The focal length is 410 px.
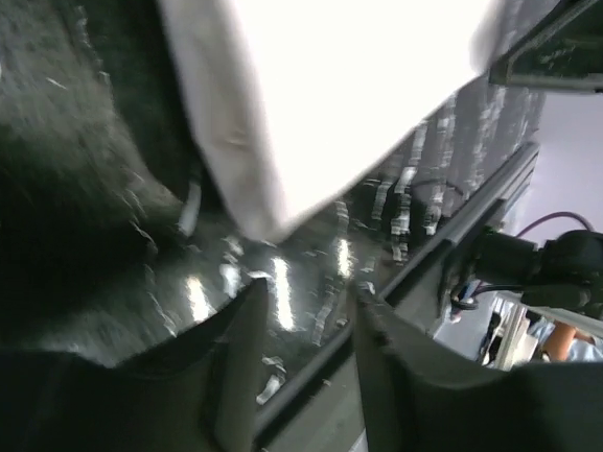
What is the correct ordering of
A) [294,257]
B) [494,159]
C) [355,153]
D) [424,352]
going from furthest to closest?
1. [494,159]
2. [294,257]
3. [355,153]
4. [424,352]

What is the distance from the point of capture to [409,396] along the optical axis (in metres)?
0.060

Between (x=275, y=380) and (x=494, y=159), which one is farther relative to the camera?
(x=494, y=159)

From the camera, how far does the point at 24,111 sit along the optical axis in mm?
96

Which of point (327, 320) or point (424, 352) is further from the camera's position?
point (327, 320)

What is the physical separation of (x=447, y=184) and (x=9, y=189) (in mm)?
326

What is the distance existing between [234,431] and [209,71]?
3.56 inches

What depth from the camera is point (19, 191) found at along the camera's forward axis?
10.0 centimetres

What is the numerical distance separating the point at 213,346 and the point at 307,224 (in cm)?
12.1

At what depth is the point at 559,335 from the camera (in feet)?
4.175

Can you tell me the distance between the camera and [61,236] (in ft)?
0.364

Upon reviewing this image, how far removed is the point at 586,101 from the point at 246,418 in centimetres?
70.8

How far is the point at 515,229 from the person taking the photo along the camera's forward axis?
745 mm

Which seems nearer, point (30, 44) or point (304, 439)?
point (30, 44)

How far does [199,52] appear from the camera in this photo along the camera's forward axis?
10.9cm

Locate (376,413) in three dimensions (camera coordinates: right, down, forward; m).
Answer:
(0.017, 0.042, 0.090)

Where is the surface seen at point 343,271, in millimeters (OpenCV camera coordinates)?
(26, 28, 248)

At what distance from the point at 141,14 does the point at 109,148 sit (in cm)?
3.7

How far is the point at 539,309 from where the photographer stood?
0.426 meters

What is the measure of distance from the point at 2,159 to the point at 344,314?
21.0 centimetres

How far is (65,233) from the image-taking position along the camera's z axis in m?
0.111

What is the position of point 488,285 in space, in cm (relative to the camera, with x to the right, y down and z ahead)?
(22.0, 7.0, 46.8)

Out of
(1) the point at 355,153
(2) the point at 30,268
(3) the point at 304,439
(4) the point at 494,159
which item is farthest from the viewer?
(4) the point at 494,159
